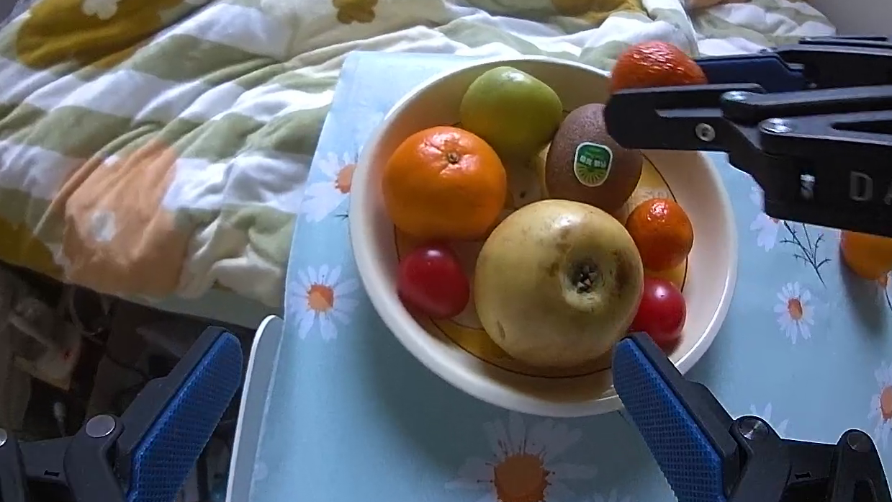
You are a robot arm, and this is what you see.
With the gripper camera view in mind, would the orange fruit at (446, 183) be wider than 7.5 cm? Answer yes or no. No.
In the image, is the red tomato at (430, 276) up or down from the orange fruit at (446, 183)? Down.
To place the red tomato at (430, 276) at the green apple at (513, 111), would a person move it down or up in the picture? Up.
